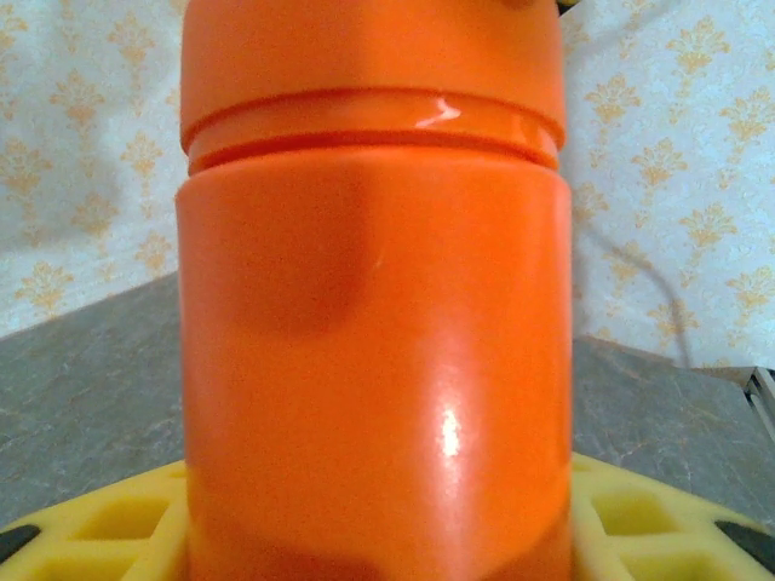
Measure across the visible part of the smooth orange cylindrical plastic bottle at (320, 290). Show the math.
Actual span ≈ 4.9 cm
Endpoints: (182, 290), (568, 290)
Span in pixels = 568 - 182 = 386 px
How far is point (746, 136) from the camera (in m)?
0.515
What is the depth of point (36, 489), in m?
0.314
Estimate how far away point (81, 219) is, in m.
0.524
